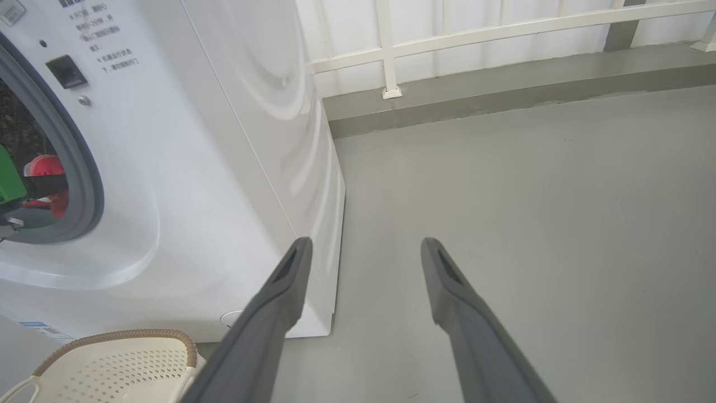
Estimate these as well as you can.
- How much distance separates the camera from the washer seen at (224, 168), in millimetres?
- 226 mm
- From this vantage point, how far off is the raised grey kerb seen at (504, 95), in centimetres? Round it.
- 87 cm
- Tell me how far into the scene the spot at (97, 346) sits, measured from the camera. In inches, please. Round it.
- 15 in
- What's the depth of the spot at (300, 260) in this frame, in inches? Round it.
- 3 in
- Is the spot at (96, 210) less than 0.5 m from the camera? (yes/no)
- yes
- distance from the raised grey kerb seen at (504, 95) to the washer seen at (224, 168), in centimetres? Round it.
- 92 cm
